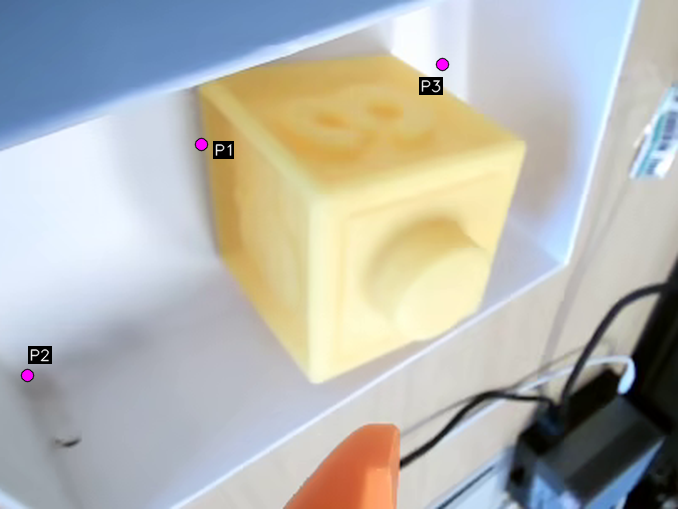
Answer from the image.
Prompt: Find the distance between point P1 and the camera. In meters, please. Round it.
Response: 0.18m or so.

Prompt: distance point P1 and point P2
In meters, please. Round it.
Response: About 0.09m apart.

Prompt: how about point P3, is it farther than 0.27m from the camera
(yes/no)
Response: No.

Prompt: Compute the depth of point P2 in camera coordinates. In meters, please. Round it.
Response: Point P2 sits about 0.19m away.

